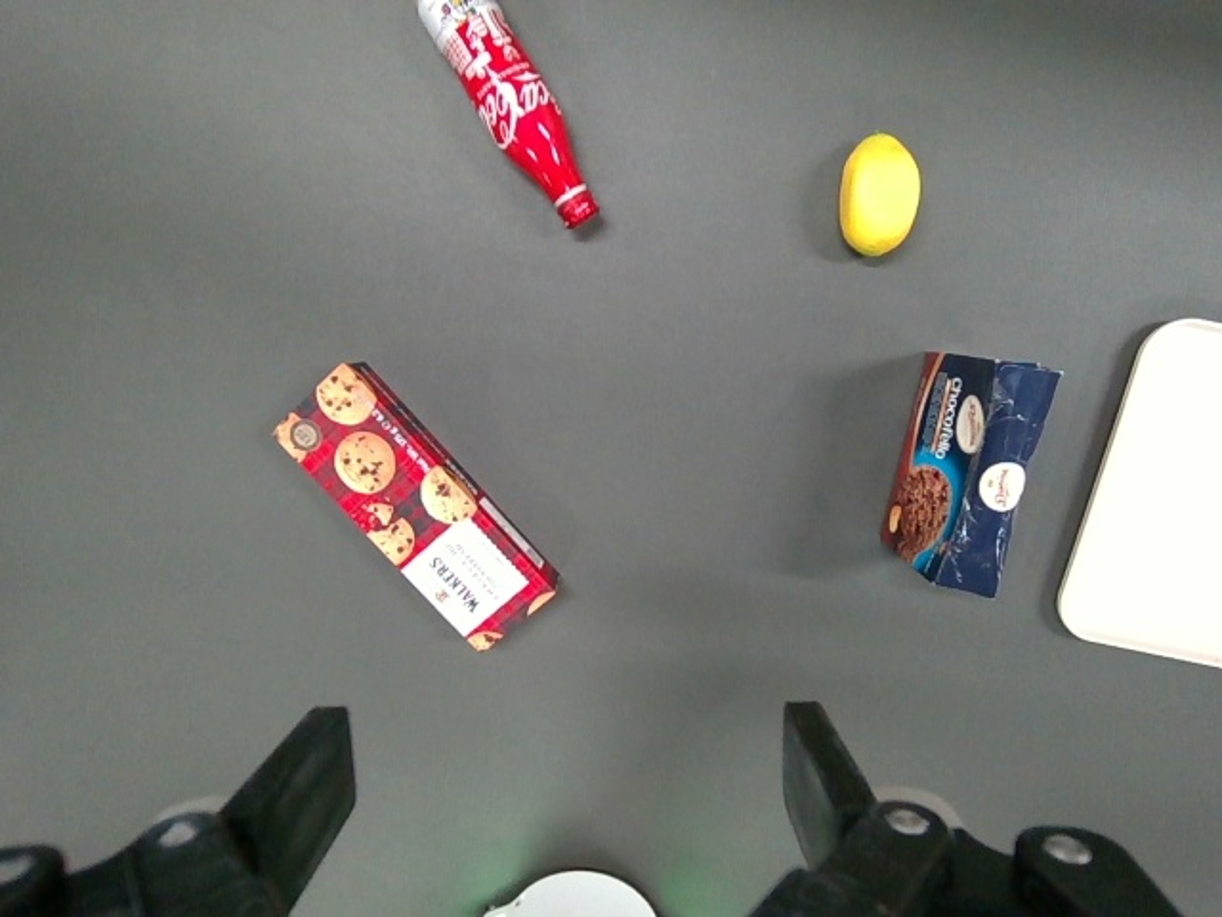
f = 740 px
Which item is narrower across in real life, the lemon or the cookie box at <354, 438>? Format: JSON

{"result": "lemon"}

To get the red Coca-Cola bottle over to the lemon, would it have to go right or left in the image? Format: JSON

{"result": "right"}

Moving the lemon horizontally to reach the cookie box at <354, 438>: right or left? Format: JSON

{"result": "left"}

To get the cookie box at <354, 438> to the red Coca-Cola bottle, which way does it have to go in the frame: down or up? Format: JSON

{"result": "up"}

